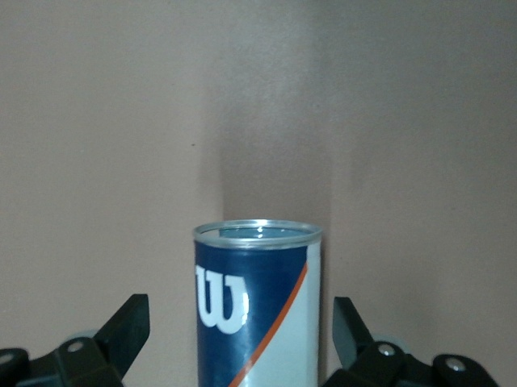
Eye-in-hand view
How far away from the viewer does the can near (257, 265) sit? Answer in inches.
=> approx. 6.0 inches
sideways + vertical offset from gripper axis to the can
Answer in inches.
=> 0.3 inches to the right and 1.2 inches up
